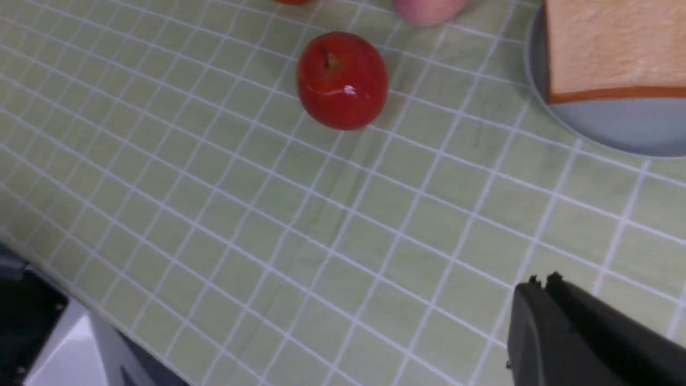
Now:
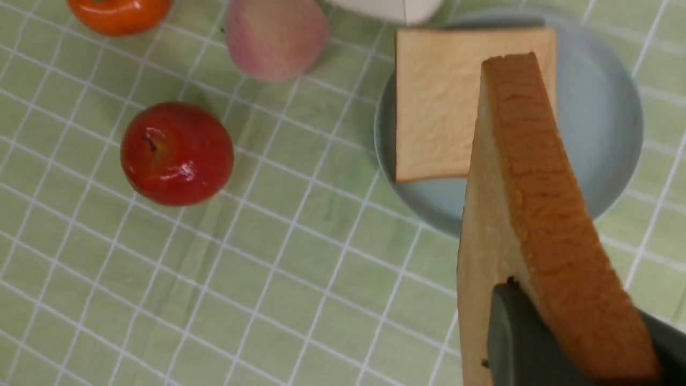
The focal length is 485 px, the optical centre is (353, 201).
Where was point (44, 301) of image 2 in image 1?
[201, 222]
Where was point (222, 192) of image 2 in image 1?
[372, 126]
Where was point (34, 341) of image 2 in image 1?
[188, 260]
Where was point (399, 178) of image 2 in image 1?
[554, 93]
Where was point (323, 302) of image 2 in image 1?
[471, 224]
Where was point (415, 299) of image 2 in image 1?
[569, 218]
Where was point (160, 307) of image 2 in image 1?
[309, 227]
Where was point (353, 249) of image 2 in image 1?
[502, 174]
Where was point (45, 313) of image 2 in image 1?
[202, 235]
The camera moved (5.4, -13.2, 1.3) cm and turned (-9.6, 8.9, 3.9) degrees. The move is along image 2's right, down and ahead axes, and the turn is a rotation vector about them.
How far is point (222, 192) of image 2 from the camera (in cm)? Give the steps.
Match in image 1: (372, 126)
Lens distortion: small
Corrected for the turn = (372, 126) rotated by (9.6, -8.9, -3.9) degrees = (287, 40)
Parallax in y = 40 - 192 = -152 px
Pixels from centre = 40 - 201 = -161 px
Depth = (focal length * move down - pixels from centre * move ahead) / parallax = (485 * (-13.2) - (-161) * 1.3) / (-152) = (-6402 - (-209.3)) / (-152) = -6192.7 / (-152) = 40.7 cm
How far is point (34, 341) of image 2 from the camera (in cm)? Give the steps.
Match in image 1: (188, 260)
Lens distortion: small
Corrected for the turn = (188, 260) rotated by (9.6, -8.9, -3.9) degrees = (102, 194)
Parallax in y = 194 - 341 = -147 px
Pixels from centre = 194 - 201 = -7 px
Depth = (focal length * move down - pixels from centre * move ahead) / parallax = (485 * (-13.2) - (-7) * 1.3) / (-147) = (-6402 - (-9.1)) / (-147) = -6392.9 / (-147) = 43.5 cm
